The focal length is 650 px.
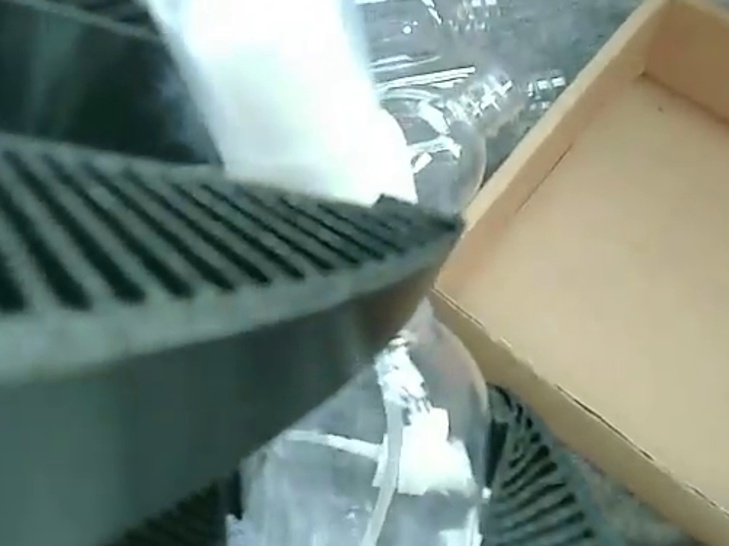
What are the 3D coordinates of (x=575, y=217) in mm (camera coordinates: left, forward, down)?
(-79, 244, -21)

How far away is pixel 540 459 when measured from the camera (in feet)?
0.334

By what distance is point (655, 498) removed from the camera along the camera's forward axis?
0.185 meters

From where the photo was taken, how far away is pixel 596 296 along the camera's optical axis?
22.9 cm

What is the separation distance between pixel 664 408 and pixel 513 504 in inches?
5.54

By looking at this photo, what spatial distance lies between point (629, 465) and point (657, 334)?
0.202ft

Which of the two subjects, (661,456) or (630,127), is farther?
(630,127)

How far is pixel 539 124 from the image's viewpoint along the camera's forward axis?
0.218 m

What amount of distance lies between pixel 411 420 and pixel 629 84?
21.4 cm

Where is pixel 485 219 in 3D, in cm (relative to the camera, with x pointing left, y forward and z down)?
(-3.9, 21.1, -1.7)

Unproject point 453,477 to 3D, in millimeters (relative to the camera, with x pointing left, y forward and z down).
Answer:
(-15, 107, 34)

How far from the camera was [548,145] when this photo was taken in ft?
0.746

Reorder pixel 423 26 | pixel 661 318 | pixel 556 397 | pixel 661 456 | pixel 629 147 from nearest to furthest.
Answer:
pixel 556 397
pixel 661 456
pixel 661 318
pixel 629 147
pixel 423 26

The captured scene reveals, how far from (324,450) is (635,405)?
143mm

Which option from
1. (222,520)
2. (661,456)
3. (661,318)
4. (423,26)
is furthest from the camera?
(423,26)

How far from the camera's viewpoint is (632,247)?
0.238 metres

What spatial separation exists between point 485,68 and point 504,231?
79 millimetres

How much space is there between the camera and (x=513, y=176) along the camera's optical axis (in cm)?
21.0

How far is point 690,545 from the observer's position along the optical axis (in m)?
0.195

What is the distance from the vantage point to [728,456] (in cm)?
20.5

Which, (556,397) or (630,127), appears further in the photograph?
(630,127)

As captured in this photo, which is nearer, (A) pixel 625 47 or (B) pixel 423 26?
(A) pixel 625 47

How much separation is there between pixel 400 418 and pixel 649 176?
18.9cm
